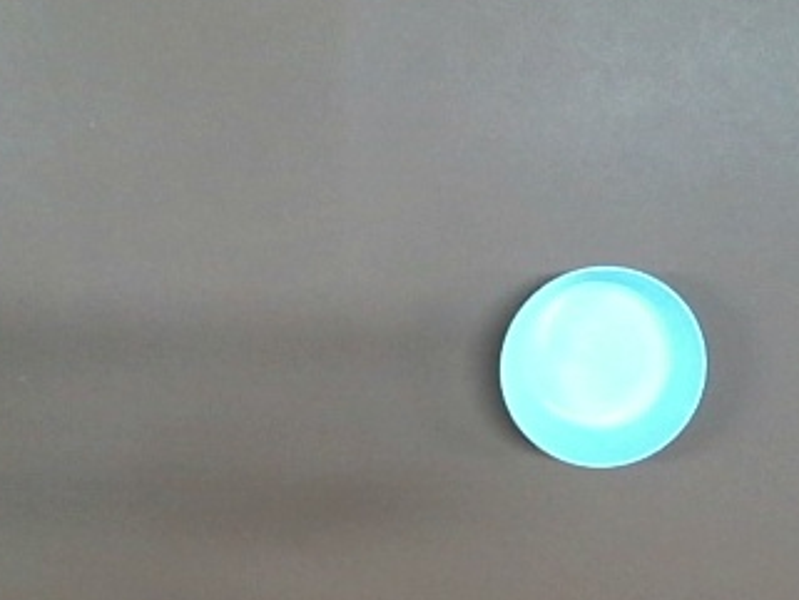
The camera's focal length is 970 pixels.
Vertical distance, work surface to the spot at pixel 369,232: 0 cm
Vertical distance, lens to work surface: 61 cm
